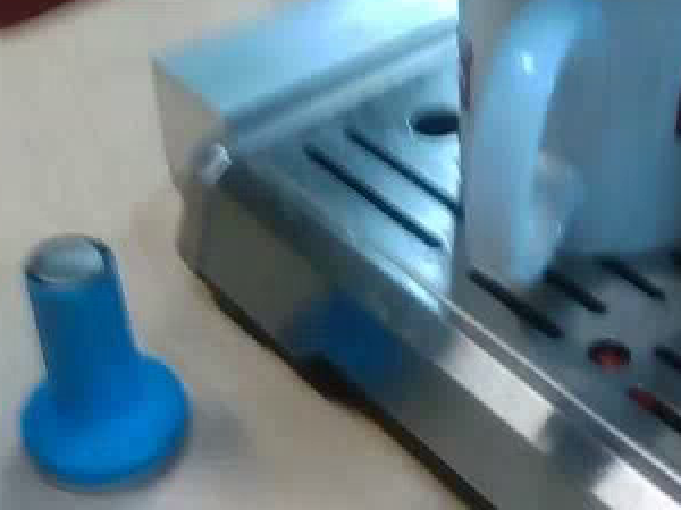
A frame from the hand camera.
Distance between pixel <214, 357> and pixel <434, 404> please
1) 46mm
2) 21mm
3) 101mm
Answer: 3
Tell me which of pixel <434, 404> and pixel <198, 270> is more distant from the lens.
1) pixel <198, 270>
2) pixel <434, 404>
Answer: 1
how far is it pixel <44, 26> to pixel <352, 411>
1) 282mm
2) 520mm
3) 153mm
Answer: 1
how far away is pixel <214, 357> from the camera in this shot
1) 444mm
2) 234mm
Answer: 1
What's the camera-distance offset of pixel <44, 26> beyond pixel <107, 334>?
1) 340mm
2) 237mm
Answer: 2
What depth would a depth sensor at the camera report for pixel <352, 411>?
1) 422mm
2) 233mm
Answer: 1
Distance of pixel <568, 250> from the lens?
1) 387mm
2) 255mm
3) 589mm
4) 895mm
Answer: 1
Judging from the image, how far is pixel <107, 334> from pixel <198, 270>?
1) 35mm
2) 75mm
Answer: 2
